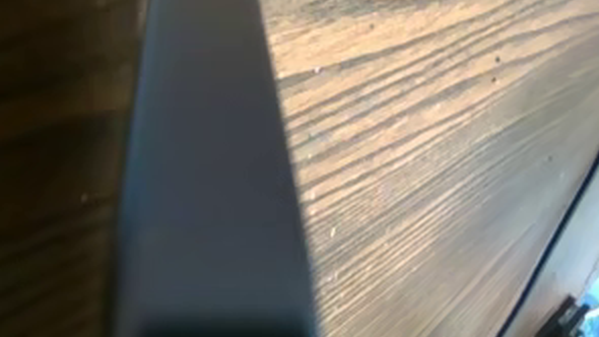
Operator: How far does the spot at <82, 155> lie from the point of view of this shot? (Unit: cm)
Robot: 9.7
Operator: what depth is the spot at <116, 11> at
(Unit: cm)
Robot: 9.1
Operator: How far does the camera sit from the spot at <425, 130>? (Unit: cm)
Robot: 19.8
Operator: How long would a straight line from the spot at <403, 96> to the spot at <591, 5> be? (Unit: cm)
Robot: 13.3
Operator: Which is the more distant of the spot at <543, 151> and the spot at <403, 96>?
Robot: spot at <543, 151>
